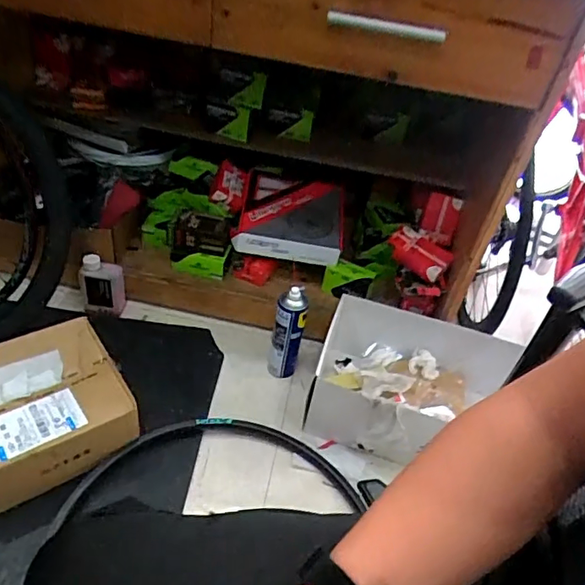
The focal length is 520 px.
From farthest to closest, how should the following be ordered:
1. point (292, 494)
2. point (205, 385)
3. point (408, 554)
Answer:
point (205, 385), point (292, 494), point (408, 554)

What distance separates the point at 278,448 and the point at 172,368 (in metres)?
0.334

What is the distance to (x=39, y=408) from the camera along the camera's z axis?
906mm

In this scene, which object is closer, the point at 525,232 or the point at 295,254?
the point at 525,232

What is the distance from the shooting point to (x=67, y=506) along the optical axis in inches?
35.11

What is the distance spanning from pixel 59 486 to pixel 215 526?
0.605 meters

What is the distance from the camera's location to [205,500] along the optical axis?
38.21 inches

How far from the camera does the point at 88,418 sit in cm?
89.8

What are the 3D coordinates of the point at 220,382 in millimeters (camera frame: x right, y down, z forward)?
(-163, 203, 1170)

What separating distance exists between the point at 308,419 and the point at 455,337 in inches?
16.80

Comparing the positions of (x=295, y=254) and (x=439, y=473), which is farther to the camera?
(x=295, y=254)

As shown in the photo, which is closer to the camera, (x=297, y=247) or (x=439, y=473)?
(x=439, y=473)

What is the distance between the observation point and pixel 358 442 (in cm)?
105.0

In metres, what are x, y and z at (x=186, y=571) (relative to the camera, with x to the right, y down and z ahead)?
(-0.086, 0.227, 0.421)

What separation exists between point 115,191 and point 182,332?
0.366 metres

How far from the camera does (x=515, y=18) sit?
78.4 centimetres

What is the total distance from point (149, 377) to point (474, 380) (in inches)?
29.56

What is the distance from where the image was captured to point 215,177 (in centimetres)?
127.5

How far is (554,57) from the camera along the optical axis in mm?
859

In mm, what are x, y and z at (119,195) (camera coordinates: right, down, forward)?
(-402, -225, 1205)

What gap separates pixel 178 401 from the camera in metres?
1.156

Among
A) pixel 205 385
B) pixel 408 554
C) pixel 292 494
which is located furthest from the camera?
pixel 205 385

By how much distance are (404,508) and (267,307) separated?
974mm
